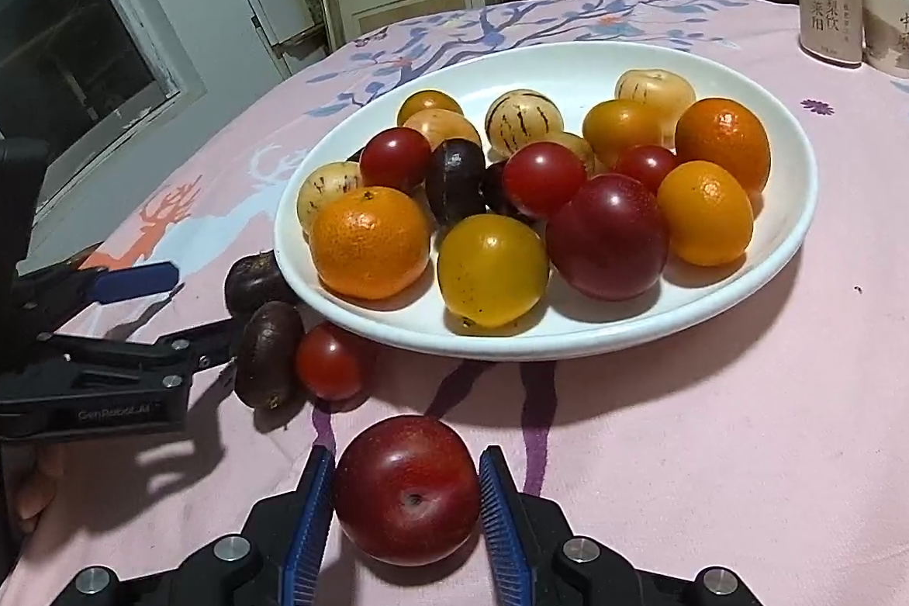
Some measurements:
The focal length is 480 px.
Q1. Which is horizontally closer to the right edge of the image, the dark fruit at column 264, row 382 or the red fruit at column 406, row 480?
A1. the red fruit

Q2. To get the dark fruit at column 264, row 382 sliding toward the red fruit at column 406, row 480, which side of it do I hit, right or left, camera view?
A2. left

